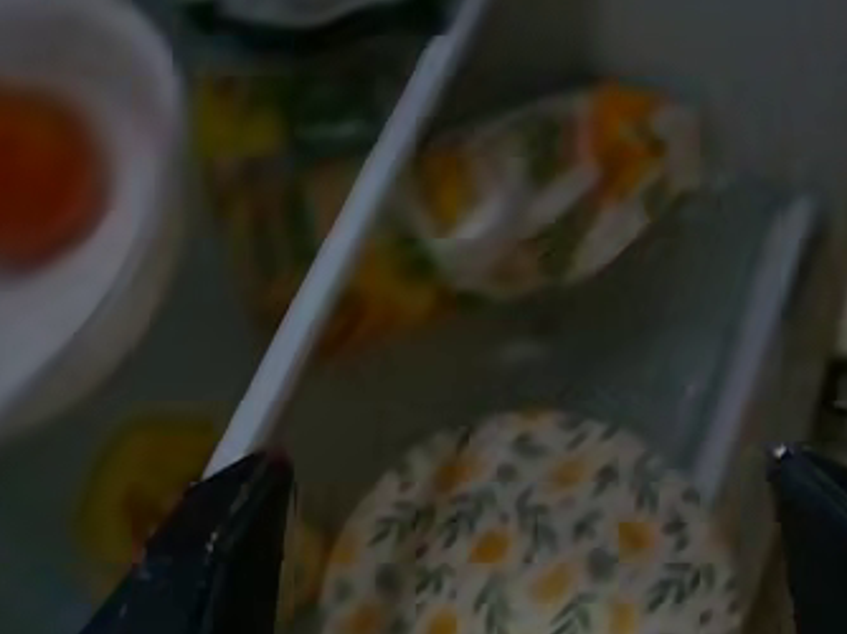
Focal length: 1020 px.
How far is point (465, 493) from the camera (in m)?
0.31
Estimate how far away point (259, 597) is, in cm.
9.4
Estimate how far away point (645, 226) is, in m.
0.33
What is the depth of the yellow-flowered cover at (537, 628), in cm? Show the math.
Real size ≈ 12.2 cm
Opposite edges: (320, 628), (739, 628)
Size in the image = 739 − 320 = 419 px
Distance = focal length × real size ÷ size in the image = 1020 × 12.2 ÷ 419 = 29.7 cm
